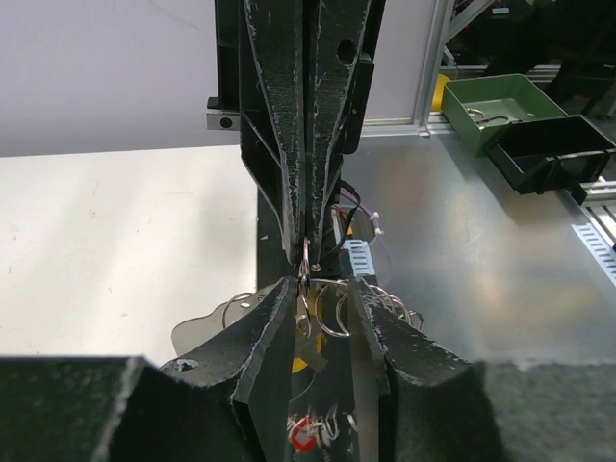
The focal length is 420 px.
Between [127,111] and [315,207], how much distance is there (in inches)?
30.46

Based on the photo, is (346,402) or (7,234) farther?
(7,234)

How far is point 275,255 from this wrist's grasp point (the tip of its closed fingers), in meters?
0.465

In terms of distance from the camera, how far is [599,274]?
578 millimetres

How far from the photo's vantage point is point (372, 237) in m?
0.635

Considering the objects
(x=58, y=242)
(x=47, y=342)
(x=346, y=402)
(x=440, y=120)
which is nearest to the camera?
(x=346, y=402)

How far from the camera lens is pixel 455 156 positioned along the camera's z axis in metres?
0.778

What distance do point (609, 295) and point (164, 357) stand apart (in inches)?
23.40

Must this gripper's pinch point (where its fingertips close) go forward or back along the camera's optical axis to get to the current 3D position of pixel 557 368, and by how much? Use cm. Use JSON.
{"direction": "back", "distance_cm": 11.7}

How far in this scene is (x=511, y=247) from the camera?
617 mm

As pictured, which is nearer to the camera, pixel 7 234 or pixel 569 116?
pixel 7 234

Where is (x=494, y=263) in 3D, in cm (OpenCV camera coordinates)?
(27.3, 4.7, 59.7)

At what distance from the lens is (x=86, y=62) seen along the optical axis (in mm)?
746

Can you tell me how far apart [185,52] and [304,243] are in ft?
2.305

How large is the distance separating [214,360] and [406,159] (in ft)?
2.438

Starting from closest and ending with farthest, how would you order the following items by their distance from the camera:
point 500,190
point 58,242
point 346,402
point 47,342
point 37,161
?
point 346,402 < point 47,342 < point 58,242 < point 500,190 < point 37,161

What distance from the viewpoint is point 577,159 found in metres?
0.656

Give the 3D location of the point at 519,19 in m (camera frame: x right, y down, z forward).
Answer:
(1.054, -1.053, 2.023)

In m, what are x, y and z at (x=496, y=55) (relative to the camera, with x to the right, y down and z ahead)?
(1.015, -0.946, 2.196)

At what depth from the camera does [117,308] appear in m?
0.550

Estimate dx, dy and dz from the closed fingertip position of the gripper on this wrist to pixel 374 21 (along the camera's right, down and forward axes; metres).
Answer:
(0.023, -0.111, 0.031)

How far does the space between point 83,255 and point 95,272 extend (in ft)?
0.146

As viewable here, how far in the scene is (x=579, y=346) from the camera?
1.641 ft

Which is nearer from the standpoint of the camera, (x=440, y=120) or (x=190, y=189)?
(x=190, y=189)

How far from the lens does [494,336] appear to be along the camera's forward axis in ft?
1.681

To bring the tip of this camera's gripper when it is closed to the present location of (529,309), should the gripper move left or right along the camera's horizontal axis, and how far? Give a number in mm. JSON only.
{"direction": "right", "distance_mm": 291}
